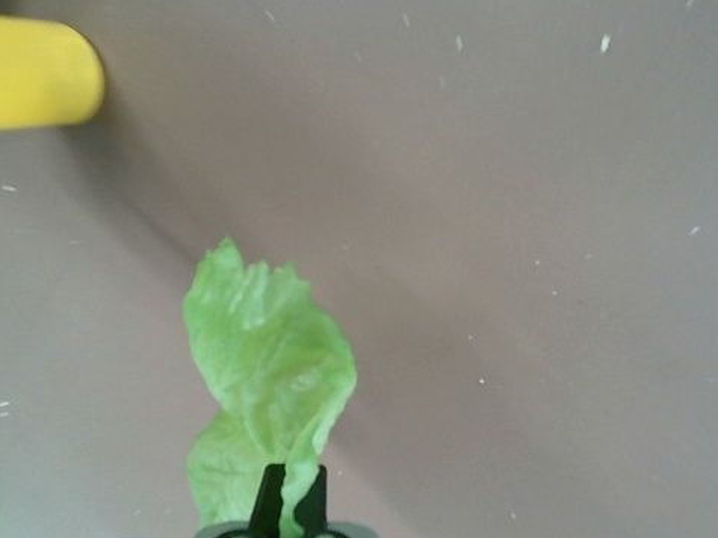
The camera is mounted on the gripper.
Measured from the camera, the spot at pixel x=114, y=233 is 31.4 centimeters away.
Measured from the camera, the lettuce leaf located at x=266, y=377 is 16.4 centimeters away.
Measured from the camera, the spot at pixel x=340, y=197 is 26.4 centimeters away.
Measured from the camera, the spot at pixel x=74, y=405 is 36.8 centimeters away.
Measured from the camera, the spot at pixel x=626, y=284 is 23.5 centimeters away.
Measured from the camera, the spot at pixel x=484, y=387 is 26.9 centimeters away.
